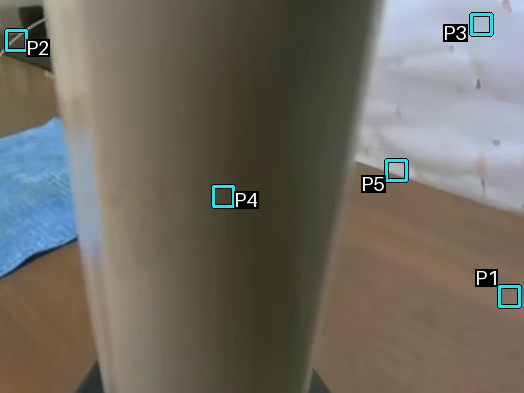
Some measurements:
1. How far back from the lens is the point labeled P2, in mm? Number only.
1170
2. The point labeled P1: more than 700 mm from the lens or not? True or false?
False.
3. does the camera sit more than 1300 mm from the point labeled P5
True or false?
False.
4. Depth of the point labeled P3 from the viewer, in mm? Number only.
435
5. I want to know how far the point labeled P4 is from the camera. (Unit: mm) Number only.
46
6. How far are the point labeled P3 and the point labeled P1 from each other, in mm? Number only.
240
